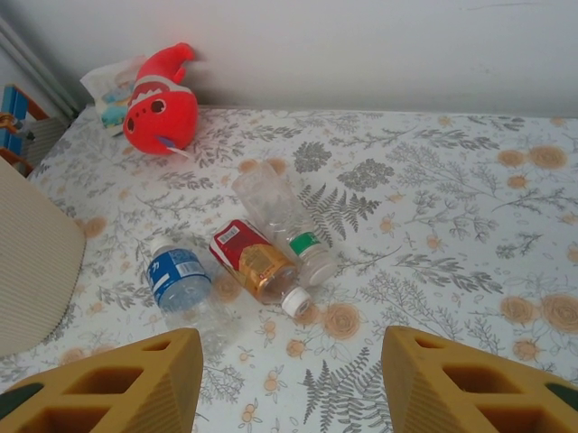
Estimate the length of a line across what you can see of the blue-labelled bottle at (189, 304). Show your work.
True size ≈ 16.0 cm
Endpoints: (156, 238), (215, 354)
Size in pixels = √((215 - 156)² + (354 - 238)²) = 130 px
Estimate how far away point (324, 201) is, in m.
0.48
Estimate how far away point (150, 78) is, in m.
0.57
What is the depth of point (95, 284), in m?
0.49
